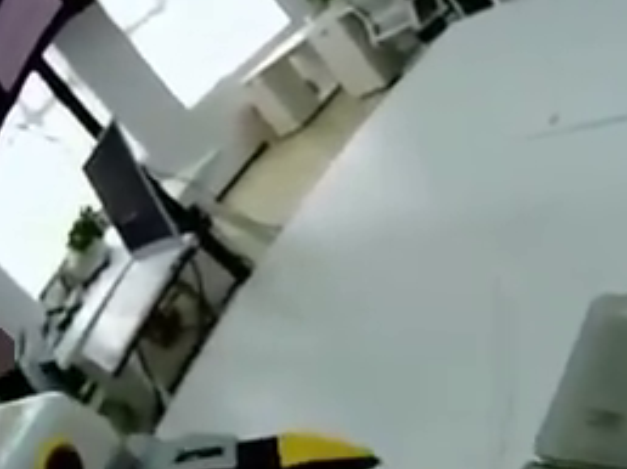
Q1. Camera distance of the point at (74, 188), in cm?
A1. around 452.3 centimeters

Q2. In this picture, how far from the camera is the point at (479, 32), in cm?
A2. around 97.6 centimeters

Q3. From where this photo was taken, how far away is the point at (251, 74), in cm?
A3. around 485.0 centimeters

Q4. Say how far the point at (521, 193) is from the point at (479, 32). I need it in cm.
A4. around 64.1 centimeters

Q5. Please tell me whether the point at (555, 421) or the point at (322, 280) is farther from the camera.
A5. the point at (322, 280)

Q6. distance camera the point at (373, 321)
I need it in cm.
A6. around 50.6 centimeters

